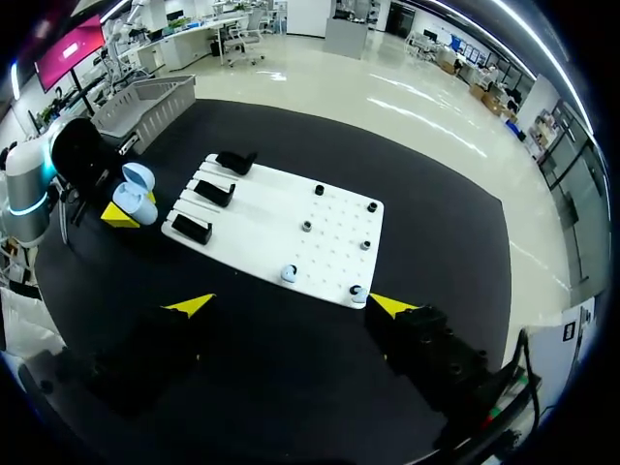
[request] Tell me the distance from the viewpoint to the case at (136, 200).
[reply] It's about 13.3 centimeters away.
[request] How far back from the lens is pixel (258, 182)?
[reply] The depth is 29.3 centimeters.
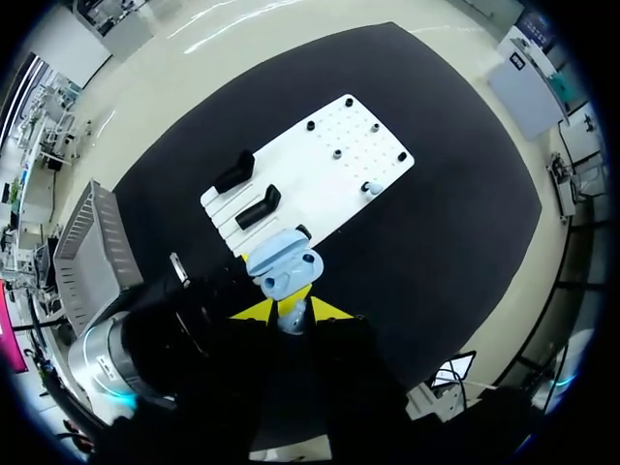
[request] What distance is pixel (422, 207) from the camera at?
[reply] Pixel (422, 207) sits about 26.6 centimeters away.
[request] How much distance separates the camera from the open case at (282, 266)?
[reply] That's 13.1 centimeters.
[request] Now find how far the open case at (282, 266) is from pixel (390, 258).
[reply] roughly 19.2 centimeters
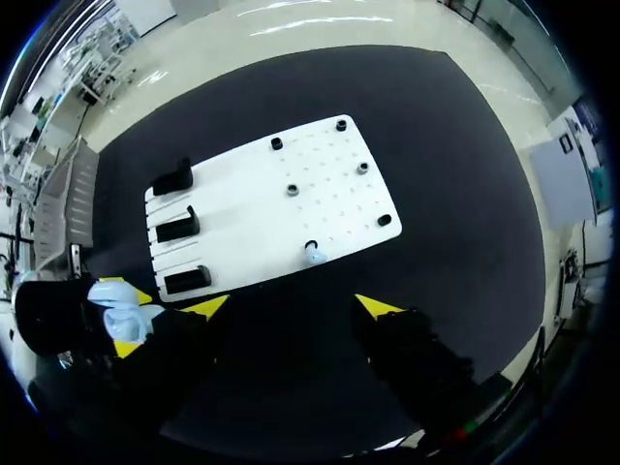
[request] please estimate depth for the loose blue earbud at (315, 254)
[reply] It's 17.1 centimeters away.
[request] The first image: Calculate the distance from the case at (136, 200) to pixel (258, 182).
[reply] It comes to 18.4 centimeters.
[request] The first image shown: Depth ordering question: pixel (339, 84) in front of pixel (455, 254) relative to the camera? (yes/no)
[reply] No
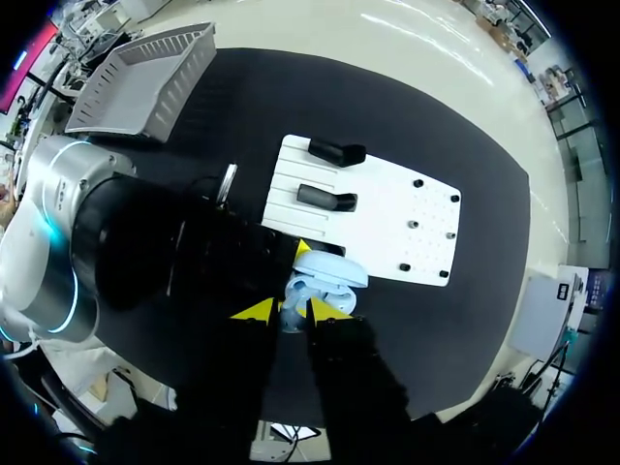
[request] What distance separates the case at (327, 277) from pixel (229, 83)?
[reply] approx 32.9 centimeters
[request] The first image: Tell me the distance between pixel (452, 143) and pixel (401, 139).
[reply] Around 80.8 centimeters, point to point.
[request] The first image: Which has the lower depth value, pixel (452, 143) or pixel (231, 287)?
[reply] Pixel (231, 287), it seems.
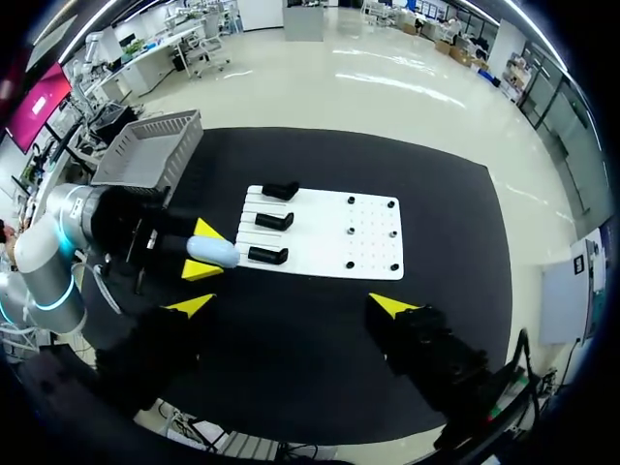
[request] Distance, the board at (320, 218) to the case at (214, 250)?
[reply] I get 22.1 centimeters.
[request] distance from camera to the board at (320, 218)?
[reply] Approximately 36.2 centimeters.
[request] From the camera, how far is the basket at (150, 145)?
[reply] The camera is 48.9 centimeters from the basket at (150, 145).
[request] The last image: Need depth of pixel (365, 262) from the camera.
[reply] Depth: 32.9 centimeters.
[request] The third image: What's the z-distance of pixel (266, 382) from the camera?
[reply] 18.5 centimeters or so.
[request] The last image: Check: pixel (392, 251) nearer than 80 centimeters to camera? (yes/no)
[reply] Yes
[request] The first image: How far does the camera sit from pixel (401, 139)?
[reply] Maybe 160.0 centimeters.
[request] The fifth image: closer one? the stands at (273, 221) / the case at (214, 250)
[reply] That would be the case.
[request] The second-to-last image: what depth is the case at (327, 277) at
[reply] It's about 12.3 centimeters away.
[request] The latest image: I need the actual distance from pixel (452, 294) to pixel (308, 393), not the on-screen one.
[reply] Around 31.9 centimeters.
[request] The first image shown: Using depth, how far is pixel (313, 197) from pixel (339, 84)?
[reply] roughly 242.5 centimeters
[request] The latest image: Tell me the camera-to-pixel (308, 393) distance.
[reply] Close to 25.1 centimeters.
